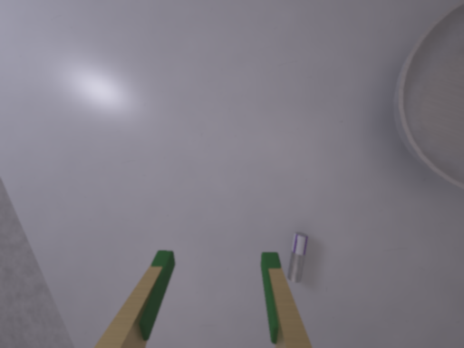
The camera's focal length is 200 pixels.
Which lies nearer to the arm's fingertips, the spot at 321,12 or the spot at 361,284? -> Out of the spot at 321,12 and the spot at 361,284, the TCP is closer to the spot at 361,284.
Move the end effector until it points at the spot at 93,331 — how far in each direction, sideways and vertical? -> The gripper is lined up with the spot at 93,331 once it moves 0.182 meters to the left and 0.216 meters down.
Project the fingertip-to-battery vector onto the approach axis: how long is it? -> The battery lies ahead of the gripper tips, along the gripper axis, by 0.077 meters.
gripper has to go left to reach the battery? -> Nope.
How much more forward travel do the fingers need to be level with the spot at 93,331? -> Looking down the gripper's axis, the fingertips are behind the spot at 93,331 by 0.082 meters.
